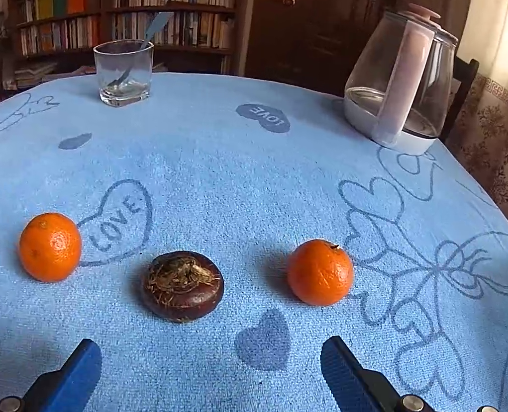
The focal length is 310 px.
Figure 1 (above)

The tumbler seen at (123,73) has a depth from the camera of 0.325 m.
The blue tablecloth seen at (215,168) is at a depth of 0.255 m.
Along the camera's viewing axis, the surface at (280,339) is 0.151 m out.
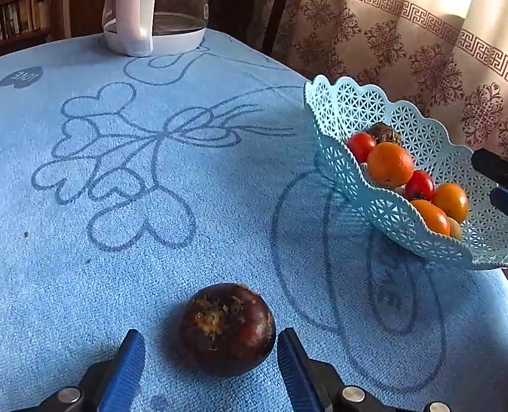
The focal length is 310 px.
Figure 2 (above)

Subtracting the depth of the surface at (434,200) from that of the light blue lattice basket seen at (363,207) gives -0.051 m.
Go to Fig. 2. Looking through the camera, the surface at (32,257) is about 0.134 m away.
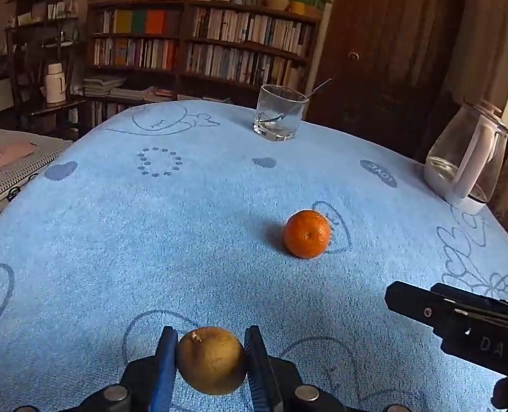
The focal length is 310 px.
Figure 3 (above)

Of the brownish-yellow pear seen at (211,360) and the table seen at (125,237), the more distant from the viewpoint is the table.
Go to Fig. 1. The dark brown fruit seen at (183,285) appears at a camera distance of 0.142 m.
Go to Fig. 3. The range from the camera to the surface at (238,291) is 0.208 m.
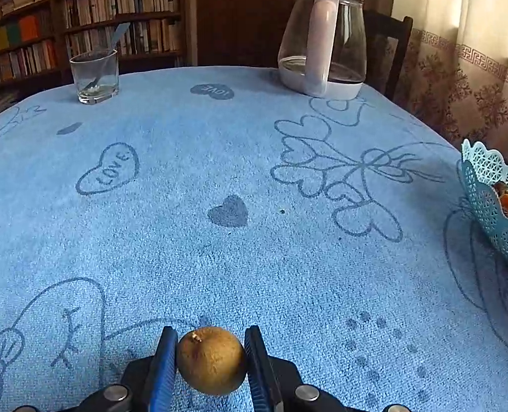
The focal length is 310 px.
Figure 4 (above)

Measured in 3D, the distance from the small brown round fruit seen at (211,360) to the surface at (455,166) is 0.407 m.
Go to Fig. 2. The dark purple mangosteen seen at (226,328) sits 0.110 m from the camera.
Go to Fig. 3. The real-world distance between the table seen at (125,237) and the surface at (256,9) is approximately 1.869 m.
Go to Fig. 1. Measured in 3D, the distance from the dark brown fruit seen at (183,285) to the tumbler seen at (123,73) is 0.299 m.
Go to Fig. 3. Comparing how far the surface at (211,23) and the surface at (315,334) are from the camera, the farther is the surface at (211,23).
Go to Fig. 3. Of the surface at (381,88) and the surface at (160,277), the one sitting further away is the surface at (381,88).
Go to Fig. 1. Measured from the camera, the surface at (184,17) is 1.527 m away.
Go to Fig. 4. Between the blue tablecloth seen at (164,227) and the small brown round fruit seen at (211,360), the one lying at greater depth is the blue tablecloth.
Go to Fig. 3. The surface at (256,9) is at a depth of 1.606 m.
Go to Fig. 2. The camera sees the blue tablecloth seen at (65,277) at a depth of 0.130 m.
